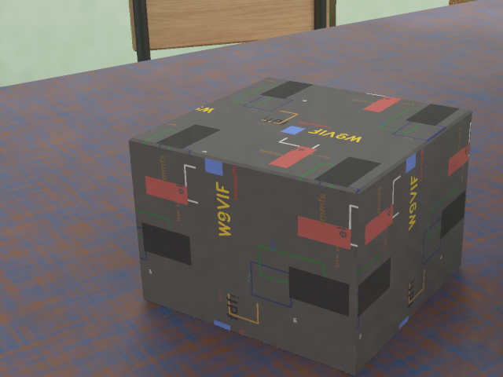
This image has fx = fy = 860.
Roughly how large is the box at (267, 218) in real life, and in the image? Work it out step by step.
Real span ~ 12.1 cm
Edges: (134, 197), (461, 250)
Span in the image = sqrt((461 - 134)**2 + (250 - 197)**2) = 331 px
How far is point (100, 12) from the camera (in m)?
3.545
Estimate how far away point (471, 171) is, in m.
0.405
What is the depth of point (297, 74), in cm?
56.5
